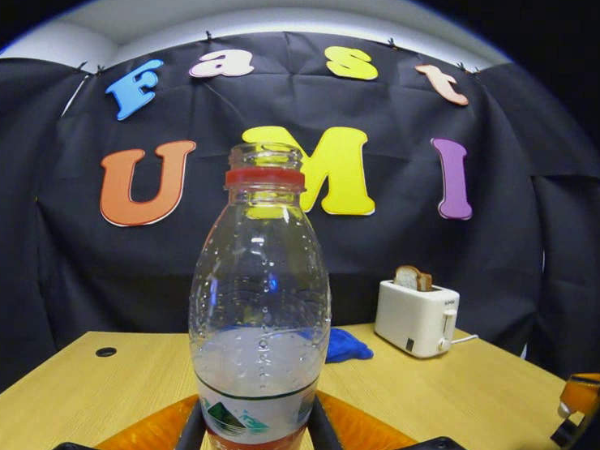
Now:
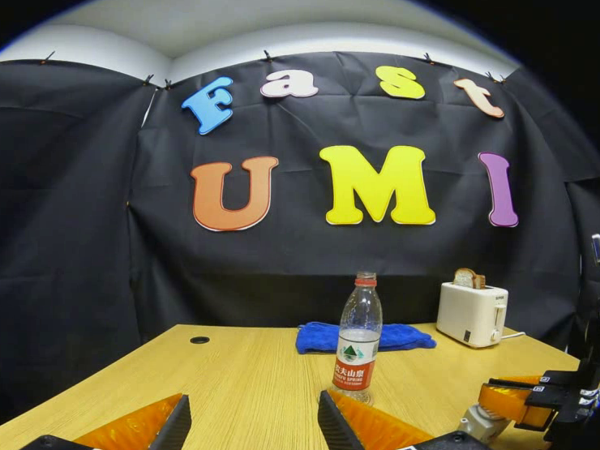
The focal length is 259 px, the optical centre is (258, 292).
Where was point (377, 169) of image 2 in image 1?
[308, 152]
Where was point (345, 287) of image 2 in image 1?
hidden
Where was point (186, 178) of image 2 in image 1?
[96, 168]
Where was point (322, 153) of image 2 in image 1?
[245, 135]
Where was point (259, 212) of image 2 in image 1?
[169, 203]
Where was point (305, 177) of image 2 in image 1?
[223, 163]
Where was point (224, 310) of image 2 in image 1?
[136, 315]
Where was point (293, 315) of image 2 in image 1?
hidden
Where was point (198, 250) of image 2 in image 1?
[103, 248]
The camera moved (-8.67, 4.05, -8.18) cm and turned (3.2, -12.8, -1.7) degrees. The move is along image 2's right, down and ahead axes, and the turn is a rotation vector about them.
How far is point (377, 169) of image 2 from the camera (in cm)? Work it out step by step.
Same point in image 1: (308, 152)
Lens distortion: too large to triangulate
Depth ≈ 66.3 cm
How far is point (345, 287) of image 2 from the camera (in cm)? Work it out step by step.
Same point in image 1: hidden, so can't triangulate
Depth ≈ 71.9 cm
